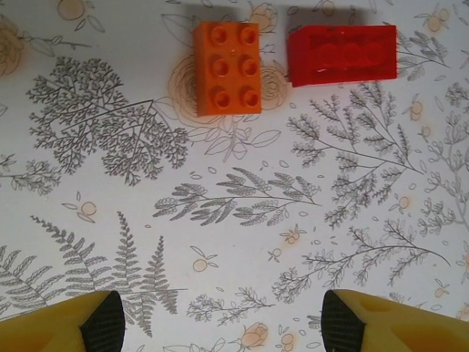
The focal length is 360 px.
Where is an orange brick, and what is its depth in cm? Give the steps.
Pixel: (226, 47)
Edge pixels: (225, 22), (229, 114)
Size in the image = sqrt((229 - 225)^2 + (114 - 22)^2) = 92 px
Real size ≈ 4.7 cm
Depth = focal length * real size / size in the image = 360 * 4.7 / 92 = 18.4 cm
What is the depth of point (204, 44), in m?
0.18
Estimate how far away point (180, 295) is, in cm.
21.4
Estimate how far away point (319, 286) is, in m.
0.25
